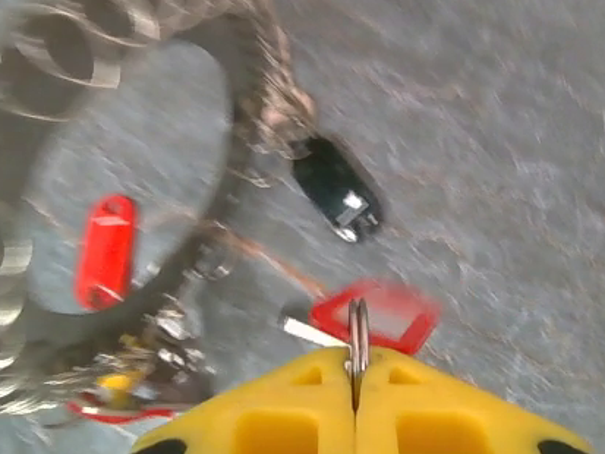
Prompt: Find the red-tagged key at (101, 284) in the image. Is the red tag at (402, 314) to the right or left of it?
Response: right

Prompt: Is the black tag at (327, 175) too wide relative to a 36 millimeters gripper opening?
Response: nope

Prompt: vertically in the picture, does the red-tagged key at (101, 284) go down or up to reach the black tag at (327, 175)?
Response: up

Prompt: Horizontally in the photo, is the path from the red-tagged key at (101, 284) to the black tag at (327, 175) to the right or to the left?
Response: right

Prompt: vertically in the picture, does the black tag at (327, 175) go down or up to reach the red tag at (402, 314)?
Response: down

